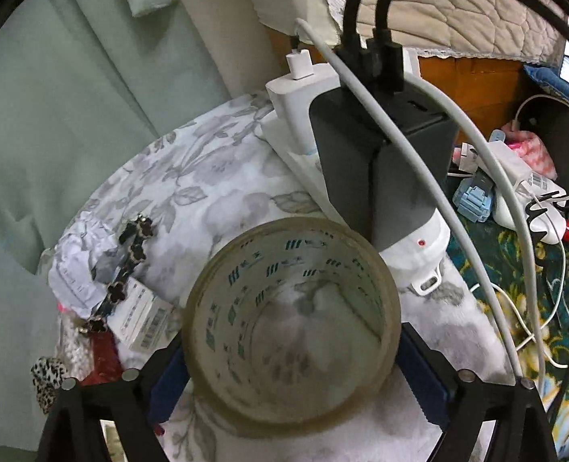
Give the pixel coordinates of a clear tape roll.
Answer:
[290,324]

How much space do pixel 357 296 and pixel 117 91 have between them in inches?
15.37

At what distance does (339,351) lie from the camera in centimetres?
11.4

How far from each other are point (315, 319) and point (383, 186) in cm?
8.6

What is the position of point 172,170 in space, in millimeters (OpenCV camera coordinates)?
(-144, -80, 288)

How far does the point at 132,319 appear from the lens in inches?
5.61

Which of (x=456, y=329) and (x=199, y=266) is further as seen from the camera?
(x=199, y=266)

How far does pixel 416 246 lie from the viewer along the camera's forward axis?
107 mm

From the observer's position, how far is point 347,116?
68mm

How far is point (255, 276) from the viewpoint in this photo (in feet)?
0.406

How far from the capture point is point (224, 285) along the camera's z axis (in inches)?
4.35

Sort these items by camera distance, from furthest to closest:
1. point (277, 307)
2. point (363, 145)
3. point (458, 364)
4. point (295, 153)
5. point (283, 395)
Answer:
point (295, 153) → point (277, 307) → point (283, 395) → point (458, 364) → point (363, 145)

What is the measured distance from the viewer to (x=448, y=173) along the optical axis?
0.757ft

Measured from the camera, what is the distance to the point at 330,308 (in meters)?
0.129

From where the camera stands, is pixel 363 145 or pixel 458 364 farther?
pixel 458 364

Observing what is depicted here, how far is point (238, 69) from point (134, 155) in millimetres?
219

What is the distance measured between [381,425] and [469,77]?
31.1 centimetres

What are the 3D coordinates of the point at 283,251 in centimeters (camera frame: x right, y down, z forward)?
(0.0, 1.0, 12.0)
